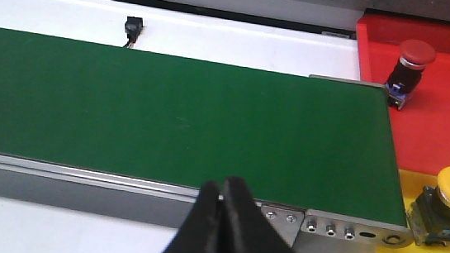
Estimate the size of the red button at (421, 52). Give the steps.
Actual span ≈ 3.5 cm
Edge pixels: (401, 52), (435, 52)
Apparent span = 435 - 401 = 34 px
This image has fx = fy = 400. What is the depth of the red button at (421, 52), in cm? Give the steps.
Depth = focal length * actual span / apparent span = 400 * 3.5 / 34 = 41.2 cm
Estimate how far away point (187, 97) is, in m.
0.379
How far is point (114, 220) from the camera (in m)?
0.366
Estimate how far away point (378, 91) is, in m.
0.400
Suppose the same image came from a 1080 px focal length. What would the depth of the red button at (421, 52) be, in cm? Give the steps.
Depth = focal length * actual span / apparent span = 1080 * 3.5 / 34 = 111.2 cm
